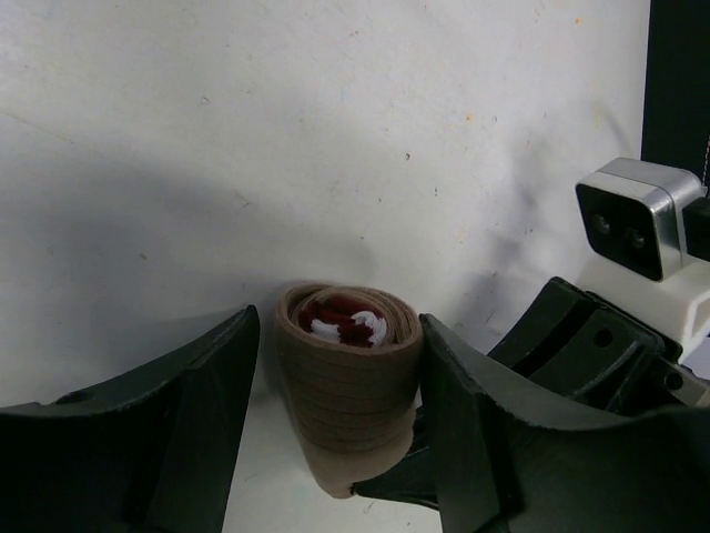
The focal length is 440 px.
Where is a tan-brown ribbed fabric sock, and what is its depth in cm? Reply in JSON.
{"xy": [351, 393], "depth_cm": 12.6}
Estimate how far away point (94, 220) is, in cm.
11.5
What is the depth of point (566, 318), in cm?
18.3
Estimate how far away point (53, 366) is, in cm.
11.7
